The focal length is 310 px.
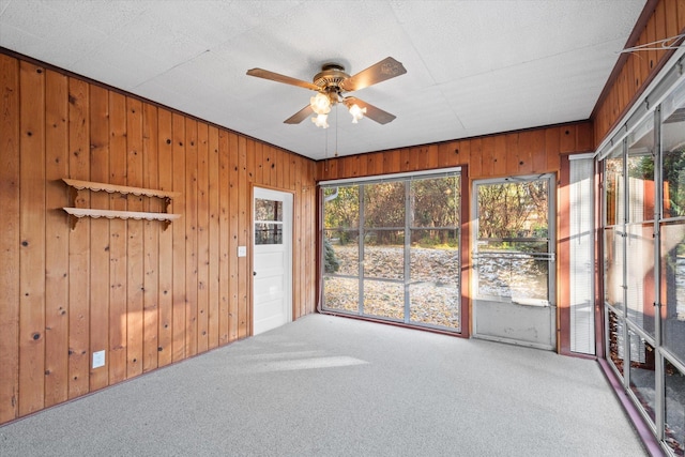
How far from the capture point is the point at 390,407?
7.61 ft

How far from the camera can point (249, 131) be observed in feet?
12.0

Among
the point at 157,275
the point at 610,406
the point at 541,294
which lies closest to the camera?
the point at 610,406

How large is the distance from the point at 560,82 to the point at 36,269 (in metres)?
4.19

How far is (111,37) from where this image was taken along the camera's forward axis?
191 cm

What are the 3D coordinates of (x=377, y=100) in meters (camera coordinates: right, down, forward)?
(0.31, -1.16, 2.76)

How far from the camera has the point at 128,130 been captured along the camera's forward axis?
2678 millimetres

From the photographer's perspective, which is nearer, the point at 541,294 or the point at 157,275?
the point at 157,275

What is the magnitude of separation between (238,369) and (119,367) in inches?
38.3

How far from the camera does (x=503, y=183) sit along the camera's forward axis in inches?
146

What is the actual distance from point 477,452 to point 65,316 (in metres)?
3.02

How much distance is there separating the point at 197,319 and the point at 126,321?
69 centimetres

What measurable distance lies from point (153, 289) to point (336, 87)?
7.96 ft

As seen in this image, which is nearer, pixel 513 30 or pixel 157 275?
pixel 513 30

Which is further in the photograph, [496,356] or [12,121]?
[496,356]

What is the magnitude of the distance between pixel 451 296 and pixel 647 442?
88.1 inches

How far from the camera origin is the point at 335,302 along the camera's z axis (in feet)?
16.2

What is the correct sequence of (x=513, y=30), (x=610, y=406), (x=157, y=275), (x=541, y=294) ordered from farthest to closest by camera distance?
(x=541, y=294), (x=157, y=275), (x=610, y=406), (x=513, y=30)

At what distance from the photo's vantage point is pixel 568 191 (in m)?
3.34

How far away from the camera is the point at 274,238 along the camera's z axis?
4.35m

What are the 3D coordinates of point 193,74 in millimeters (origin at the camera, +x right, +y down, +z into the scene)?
(-1142, -1178, 2338)

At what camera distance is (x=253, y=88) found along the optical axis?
2.54m

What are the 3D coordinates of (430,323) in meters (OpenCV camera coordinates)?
(1.20, 1.30, 4.16)
